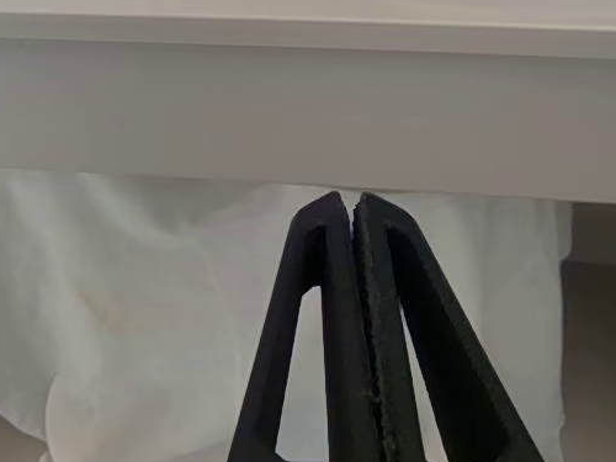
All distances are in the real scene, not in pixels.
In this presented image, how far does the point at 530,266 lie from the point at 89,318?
14.68 inches

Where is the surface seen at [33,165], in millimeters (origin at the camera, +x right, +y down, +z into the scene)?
(-159, -37, 456)

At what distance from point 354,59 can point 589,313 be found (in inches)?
23.90

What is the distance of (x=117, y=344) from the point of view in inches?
27.36

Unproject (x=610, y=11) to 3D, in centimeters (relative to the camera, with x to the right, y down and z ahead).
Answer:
(13.5, -9.8, 36.7)

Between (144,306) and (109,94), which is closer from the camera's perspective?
(109,94)

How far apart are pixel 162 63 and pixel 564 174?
21.5 centimetres

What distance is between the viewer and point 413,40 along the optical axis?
0.368 m

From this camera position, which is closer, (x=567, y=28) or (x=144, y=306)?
(x=567, y=28)

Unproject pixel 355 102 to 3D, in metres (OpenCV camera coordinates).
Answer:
(0.022, -0.063, 0.400)

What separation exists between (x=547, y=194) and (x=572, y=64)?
8.4cm

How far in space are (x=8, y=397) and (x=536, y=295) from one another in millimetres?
497

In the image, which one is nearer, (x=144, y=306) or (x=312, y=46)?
(x=312, y=46)

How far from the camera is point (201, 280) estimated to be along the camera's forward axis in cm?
65.0

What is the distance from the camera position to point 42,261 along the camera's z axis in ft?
2.166

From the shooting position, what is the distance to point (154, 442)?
72.4 centimetres

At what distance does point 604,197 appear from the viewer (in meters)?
0.435

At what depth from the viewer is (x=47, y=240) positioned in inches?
25.40

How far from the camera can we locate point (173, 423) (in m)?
0.716

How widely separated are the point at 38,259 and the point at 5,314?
7.4cm

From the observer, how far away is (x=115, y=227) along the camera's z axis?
62.7 centimetres
